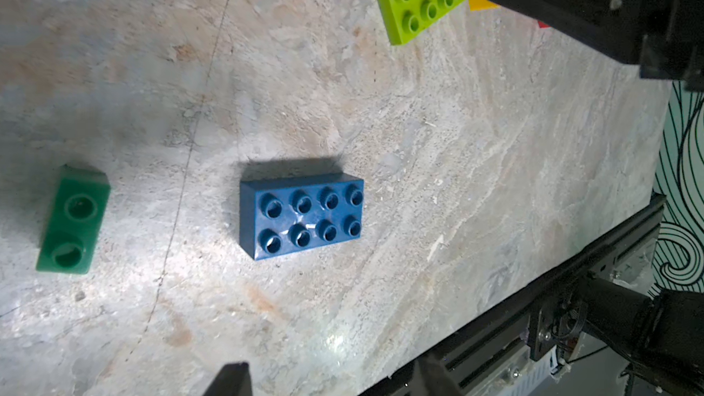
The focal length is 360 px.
> Would a depth camera at this viewpoint give the dark green brick located at (75, 219) a lesser depth reading than the blue brick located at (301, 215)?
Yes.
> If this image had been mistakenly mirrored left-to-right, on which side of the dark green brick located at (75, 219) would the blue brick located at (301, 215) appear, right or left?
Left.
> If the camera faces along -z, as in OpenGL, which would have the larger z coordinate, the dark green brick located at (75, 219) or the blue brick located at (301, 215)?
The dark green brick.
> Would a leftward swipe starting at the blue brick located at (301, 215), as seen by the camera, head toward the dark green brick located at (75, 219)?
Yes.
